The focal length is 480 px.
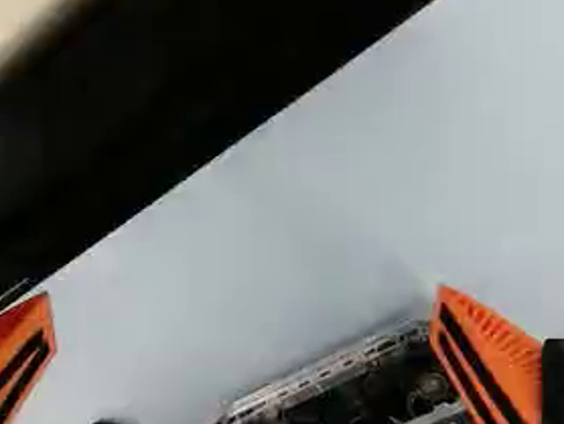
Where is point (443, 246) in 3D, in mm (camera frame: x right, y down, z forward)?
(299, 64, 939)

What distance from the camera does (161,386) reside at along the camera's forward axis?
1.079 m

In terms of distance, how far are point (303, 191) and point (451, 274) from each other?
0.322 m

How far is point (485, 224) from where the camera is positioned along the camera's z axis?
0.922m

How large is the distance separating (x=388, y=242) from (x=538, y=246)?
0.265 metres

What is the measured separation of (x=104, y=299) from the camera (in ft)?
3.322

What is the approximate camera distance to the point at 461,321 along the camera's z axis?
0.532ft

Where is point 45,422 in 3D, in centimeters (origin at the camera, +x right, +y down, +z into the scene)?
(-57.0, 51.0, 113.4)

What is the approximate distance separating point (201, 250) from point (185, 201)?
106mm

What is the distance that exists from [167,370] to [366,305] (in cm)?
45.7

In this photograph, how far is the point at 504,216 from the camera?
91.5cm

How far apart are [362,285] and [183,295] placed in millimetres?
362

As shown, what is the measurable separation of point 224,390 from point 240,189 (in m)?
0.464

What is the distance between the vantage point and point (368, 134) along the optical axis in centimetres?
88.0

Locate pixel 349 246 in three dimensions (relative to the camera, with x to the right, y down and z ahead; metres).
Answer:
(0.128, 0.066, 0.949)

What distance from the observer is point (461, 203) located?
0.912 meters

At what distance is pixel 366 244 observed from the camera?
0.946 metres

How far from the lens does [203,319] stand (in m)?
1.015
